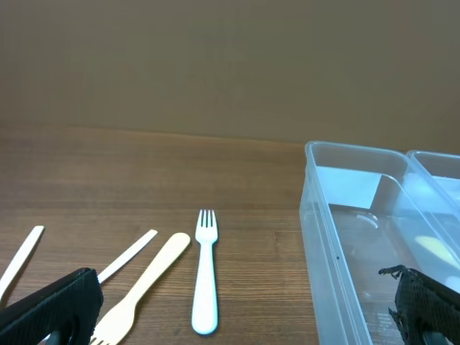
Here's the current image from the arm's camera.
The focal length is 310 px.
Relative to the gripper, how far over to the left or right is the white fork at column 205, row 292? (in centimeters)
4cm to the left

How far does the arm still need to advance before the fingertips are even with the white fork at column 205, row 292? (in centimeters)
14cm

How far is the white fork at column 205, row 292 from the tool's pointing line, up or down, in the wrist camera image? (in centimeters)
16cm down

